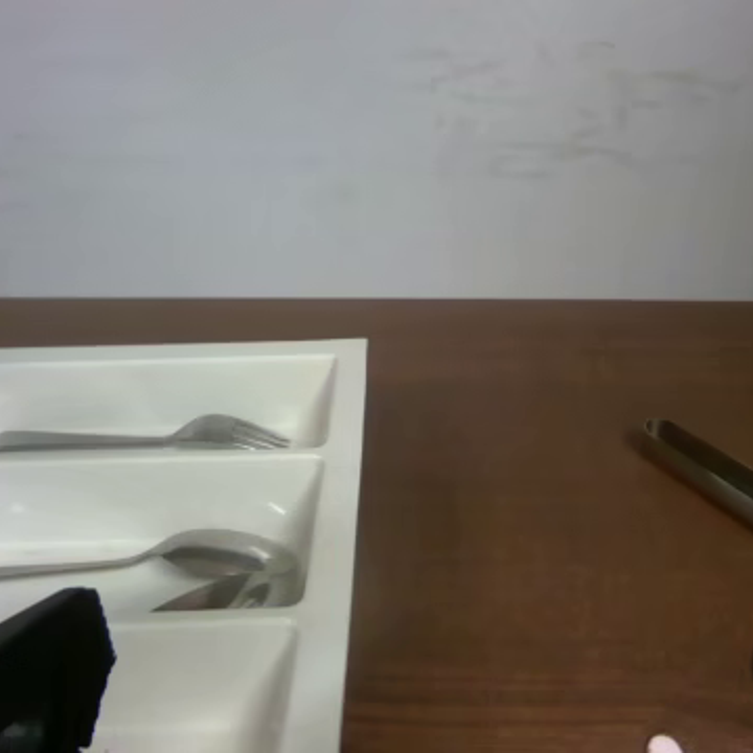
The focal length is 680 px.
In this image, is the fork at 214,431 less than 5.8 in from the tips of the fingers? No.
Left/right offset of the spoon at 214,553 with respect to the end effector? 4.1 in to the left.
What forward distance along the tool axis separates the fingertips from the spoon at 214,553? Approx. 7.5 in.
